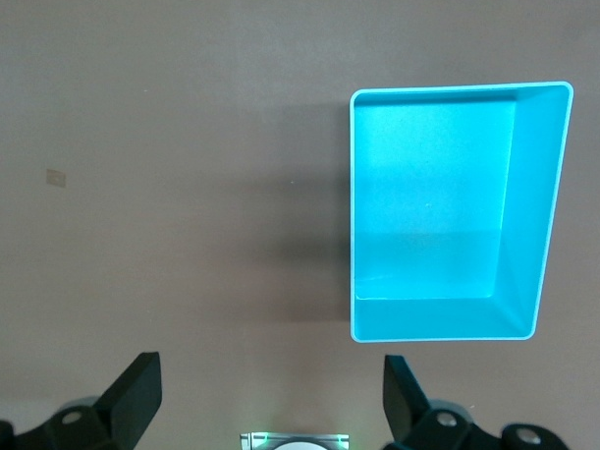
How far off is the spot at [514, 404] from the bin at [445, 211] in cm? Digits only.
37.2
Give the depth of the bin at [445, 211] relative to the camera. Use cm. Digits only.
55.2
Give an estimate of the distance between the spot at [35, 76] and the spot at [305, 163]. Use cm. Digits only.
39.6
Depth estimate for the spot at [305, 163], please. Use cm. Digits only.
54.4
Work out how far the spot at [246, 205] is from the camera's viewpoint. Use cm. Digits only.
56.5
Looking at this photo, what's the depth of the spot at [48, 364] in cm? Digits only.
66.1
